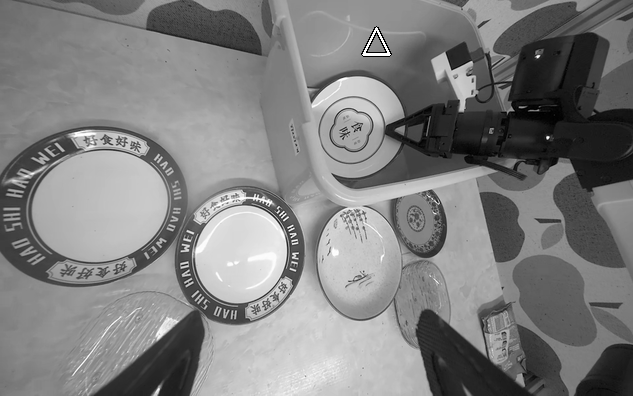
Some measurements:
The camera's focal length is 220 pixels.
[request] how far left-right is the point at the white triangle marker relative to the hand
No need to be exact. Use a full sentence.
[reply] Seen from the wrist camera, the point at the white triangle marker is offset from the fingertips by 109mm to the right.
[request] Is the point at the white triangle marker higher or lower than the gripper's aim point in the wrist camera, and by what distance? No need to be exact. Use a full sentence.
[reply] In the end effector's frame, the point at the white triangle marker's up/down displacement from the approach line is 133mm up.
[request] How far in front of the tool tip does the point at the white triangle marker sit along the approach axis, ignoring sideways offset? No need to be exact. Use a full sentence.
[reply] The along-axis distance from the fingertips to the point at the white triangle marker works out to 353mm.
